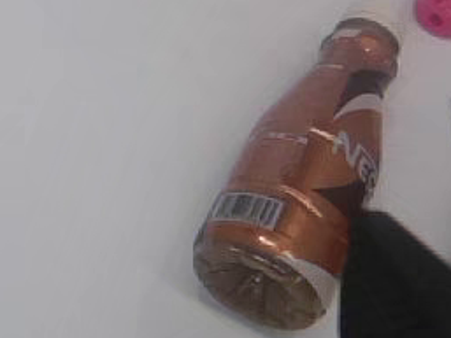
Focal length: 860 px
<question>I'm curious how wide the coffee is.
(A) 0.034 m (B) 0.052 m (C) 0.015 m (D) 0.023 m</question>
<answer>B</answer>
